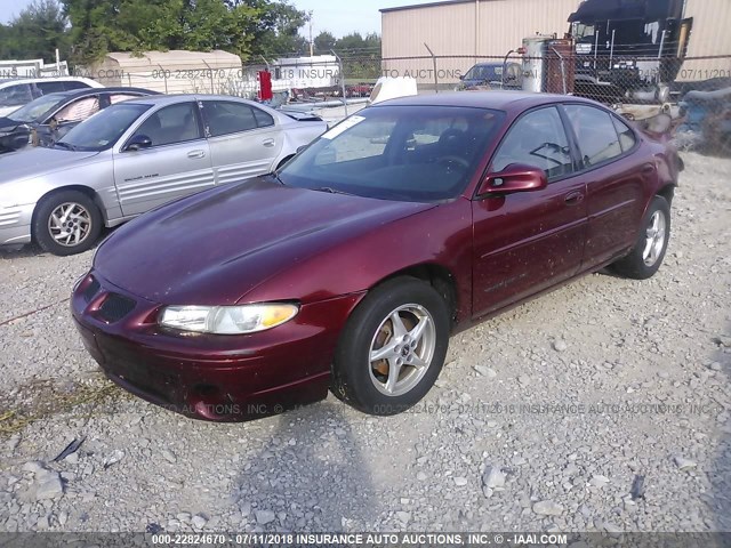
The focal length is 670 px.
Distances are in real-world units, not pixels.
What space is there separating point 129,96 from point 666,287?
895 cm

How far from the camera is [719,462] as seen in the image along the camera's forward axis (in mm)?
3027

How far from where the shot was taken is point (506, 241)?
3775 millimetres

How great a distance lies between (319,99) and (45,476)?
49.6 feet

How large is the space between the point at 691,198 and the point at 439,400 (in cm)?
607

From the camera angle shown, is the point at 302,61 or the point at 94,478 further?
the point at 302,61

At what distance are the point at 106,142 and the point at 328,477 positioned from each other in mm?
5195

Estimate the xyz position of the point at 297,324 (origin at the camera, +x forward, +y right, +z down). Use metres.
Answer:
(2.95, -0.30, 0.22)

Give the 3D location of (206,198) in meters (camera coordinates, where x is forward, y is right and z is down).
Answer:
(4.19, -0.99, -0.47)

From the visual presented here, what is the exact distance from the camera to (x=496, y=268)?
12.3 feet

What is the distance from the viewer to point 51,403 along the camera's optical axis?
366 centimetres

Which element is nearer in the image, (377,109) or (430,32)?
(377,109)

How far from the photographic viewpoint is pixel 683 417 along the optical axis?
3412 mm

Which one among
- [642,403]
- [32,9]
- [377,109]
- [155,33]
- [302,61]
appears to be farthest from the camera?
[32,9]

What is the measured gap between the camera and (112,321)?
312 centimetres

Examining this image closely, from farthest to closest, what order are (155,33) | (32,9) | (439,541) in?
(32,9) > (155,33) > (439,541)

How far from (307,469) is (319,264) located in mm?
932

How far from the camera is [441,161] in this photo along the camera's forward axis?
12.8ft

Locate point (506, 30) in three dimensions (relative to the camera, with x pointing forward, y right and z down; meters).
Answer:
(36.59, 7.68, -13.28)

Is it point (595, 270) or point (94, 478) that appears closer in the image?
point (94, 478)

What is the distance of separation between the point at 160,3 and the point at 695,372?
1638 inches

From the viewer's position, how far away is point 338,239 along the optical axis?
320 centimetres

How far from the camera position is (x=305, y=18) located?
4609 cm
